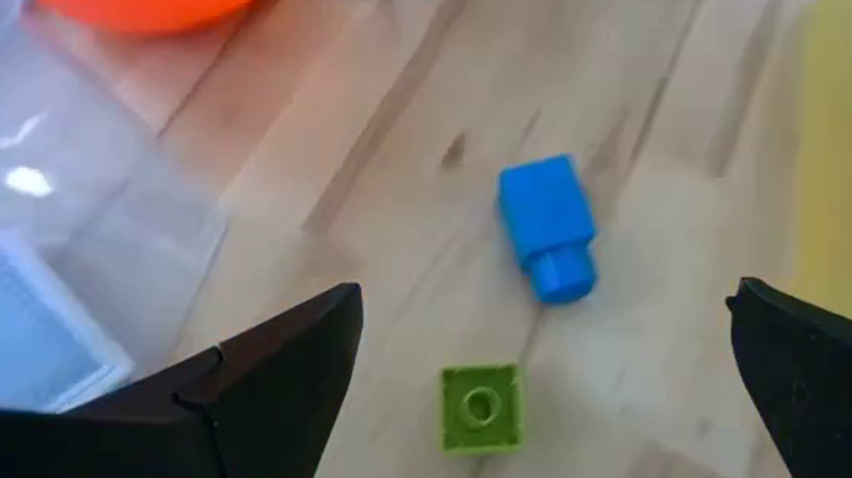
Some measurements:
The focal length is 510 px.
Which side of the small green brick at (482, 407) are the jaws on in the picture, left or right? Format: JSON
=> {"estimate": "right"}
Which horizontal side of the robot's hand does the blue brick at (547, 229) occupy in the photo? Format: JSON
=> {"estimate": "right"}
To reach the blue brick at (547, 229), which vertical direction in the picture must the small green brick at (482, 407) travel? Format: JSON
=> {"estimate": "up"}
